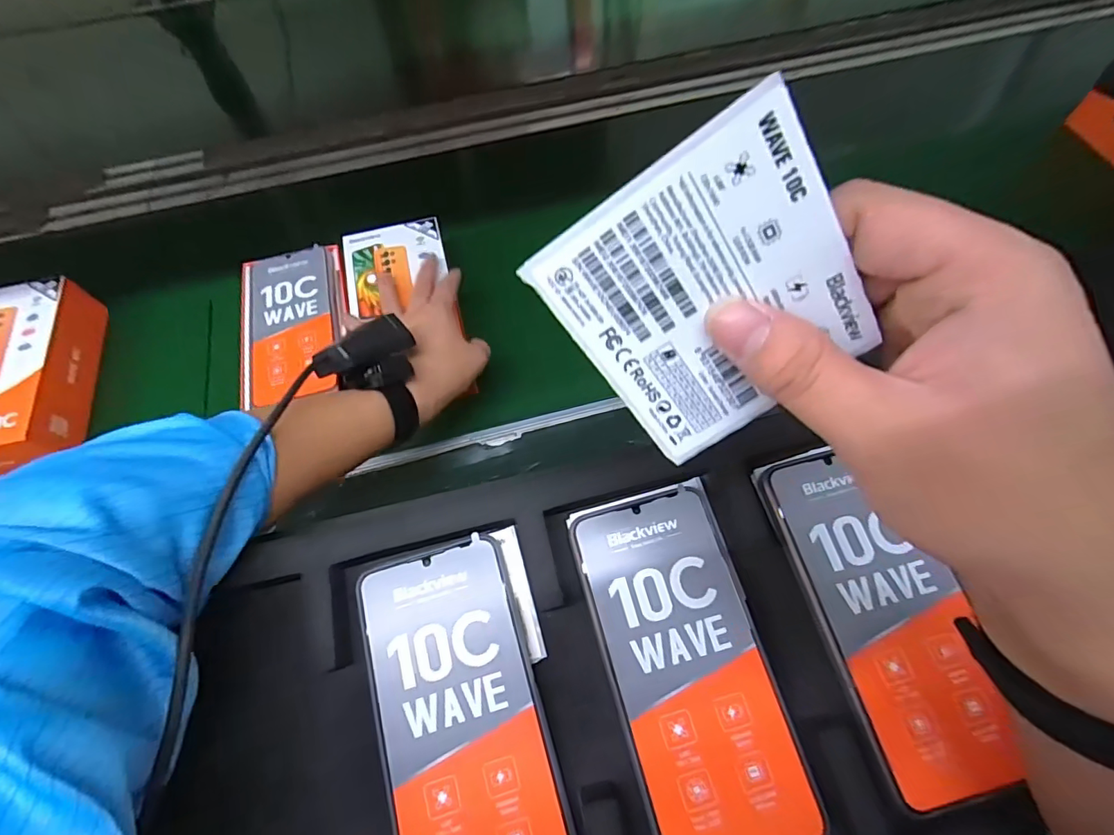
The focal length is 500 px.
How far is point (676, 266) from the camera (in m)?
0.14
